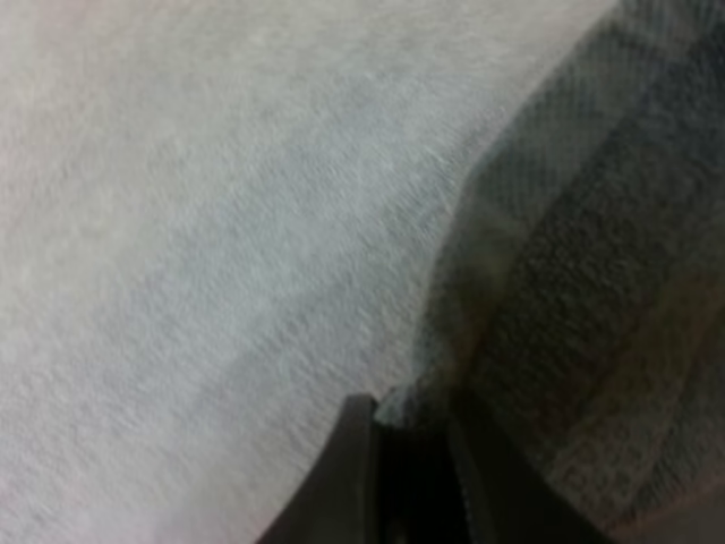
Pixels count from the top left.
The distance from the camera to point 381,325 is 320 mm.
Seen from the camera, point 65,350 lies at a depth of 359 mm.
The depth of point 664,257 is 200 mm.
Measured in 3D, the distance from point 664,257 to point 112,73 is 291 mm.
